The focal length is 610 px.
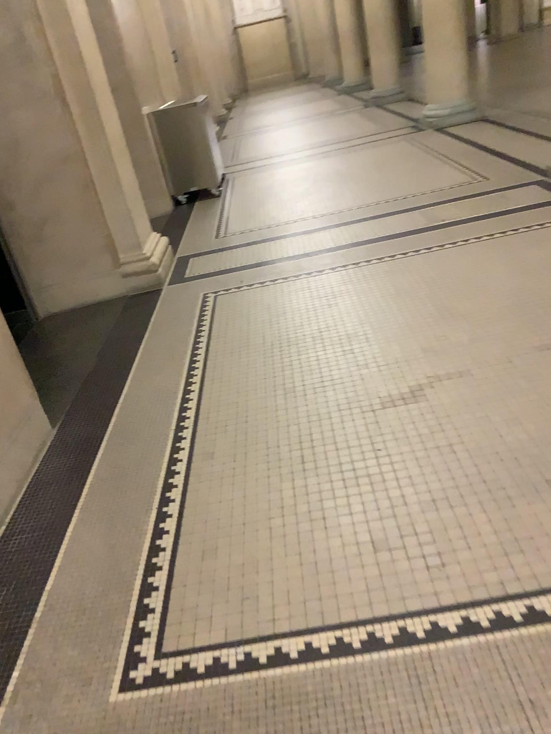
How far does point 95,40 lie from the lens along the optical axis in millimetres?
4012

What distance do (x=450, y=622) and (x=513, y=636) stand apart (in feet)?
0.48

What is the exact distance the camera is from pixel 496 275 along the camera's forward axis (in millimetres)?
3389

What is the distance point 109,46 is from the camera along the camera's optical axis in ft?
13.9

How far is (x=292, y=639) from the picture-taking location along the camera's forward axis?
1.55 metres

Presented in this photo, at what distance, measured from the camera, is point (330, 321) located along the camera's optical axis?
10.8 ft

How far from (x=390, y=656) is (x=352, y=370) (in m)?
1.46

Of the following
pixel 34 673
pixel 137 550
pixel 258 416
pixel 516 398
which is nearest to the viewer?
pixel 34 673

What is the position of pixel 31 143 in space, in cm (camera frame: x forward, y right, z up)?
(387, -154, 137)

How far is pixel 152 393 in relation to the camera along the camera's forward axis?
2.94 metres

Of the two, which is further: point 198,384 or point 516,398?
point 198,384

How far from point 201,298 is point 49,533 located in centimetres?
216

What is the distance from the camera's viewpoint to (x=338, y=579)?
1694 mm

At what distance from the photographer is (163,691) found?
4.92ft

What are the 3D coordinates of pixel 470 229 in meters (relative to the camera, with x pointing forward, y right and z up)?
(4.17, 1.35, 0.89)

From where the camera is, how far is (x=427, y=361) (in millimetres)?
2684

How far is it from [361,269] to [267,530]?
7.70 feet

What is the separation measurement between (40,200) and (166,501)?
2.67 meters

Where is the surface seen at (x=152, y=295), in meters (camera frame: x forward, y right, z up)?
(4.32, -0.87, 0.45)

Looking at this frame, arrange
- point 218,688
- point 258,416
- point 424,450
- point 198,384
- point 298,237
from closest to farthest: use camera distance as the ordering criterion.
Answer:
1. point 218,688
2. point 424,450
3. point 258,416
4. point 198,384
5. point 298,237

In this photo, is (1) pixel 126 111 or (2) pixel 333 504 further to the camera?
(1) pixel 126 111

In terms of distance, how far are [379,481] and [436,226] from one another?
9.28 ft
